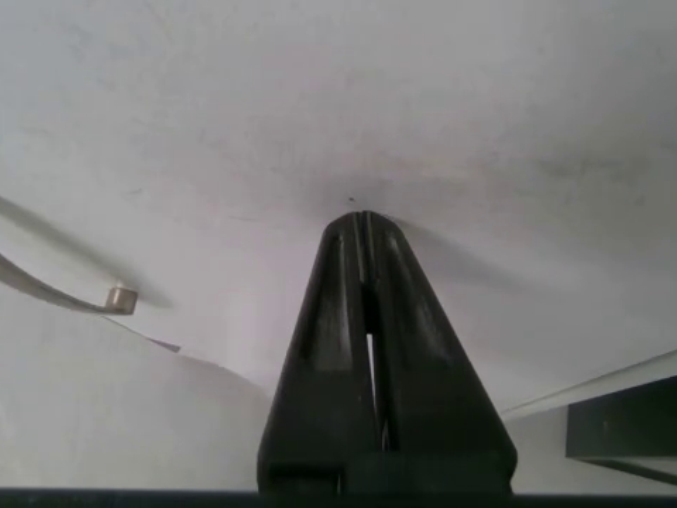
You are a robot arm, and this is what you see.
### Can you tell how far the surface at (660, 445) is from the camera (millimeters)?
507

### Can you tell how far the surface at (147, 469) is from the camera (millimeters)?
847

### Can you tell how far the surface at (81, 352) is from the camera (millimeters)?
948

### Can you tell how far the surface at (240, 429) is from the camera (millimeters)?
846

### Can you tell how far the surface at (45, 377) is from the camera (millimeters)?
940

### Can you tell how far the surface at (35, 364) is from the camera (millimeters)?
953

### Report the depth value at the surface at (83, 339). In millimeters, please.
957

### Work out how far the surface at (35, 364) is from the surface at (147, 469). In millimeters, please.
344

